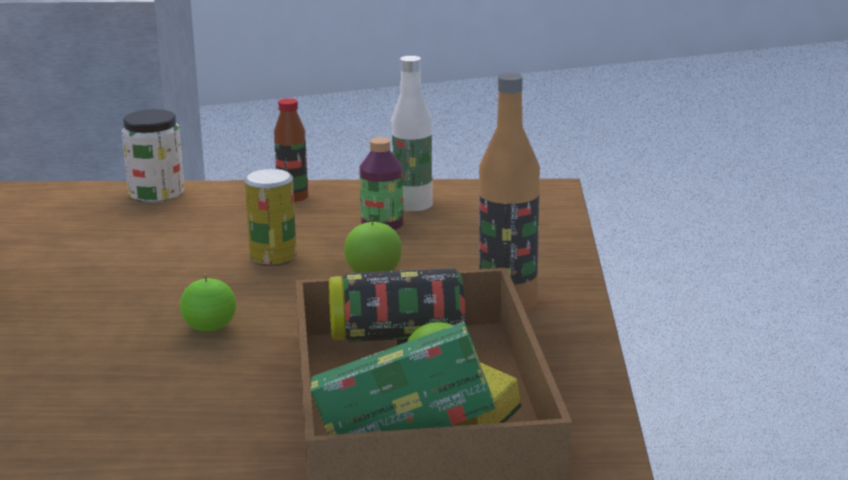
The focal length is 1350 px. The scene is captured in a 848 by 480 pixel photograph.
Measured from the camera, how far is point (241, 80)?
4967mm

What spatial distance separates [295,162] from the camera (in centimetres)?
208.2

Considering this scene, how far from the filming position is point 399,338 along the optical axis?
1558 mm

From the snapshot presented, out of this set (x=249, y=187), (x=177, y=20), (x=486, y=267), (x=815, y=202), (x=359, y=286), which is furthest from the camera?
(x=815, y=202)

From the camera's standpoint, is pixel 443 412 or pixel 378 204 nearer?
pixel 443 412

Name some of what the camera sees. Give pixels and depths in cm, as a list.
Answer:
- bottle (291, 147): 207.1 cm
- box (406, 386): 132.8 cm

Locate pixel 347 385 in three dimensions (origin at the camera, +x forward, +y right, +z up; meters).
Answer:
(1.324, -0.075, -0.143)

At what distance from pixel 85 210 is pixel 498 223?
28.95 inches

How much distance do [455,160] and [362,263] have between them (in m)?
2.58

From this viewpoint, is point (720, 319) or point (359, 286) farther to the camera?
point (720, 319)

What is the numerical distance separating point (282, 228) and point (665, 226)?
2.14 meters

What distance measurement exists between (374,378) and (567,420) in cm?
19.4

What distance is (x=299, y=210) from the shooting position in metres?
2.07

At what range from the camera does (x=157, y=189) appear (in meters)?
2.10

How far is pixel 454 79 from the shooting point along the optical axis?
522.7 cm

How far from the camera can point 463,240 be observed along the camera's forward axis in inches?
76.83

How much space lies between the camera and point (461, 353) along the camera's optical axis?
1.32 metres

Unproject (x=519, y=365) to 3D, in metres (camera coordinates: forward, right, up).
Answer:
(1.568, 0.111, -0.146)
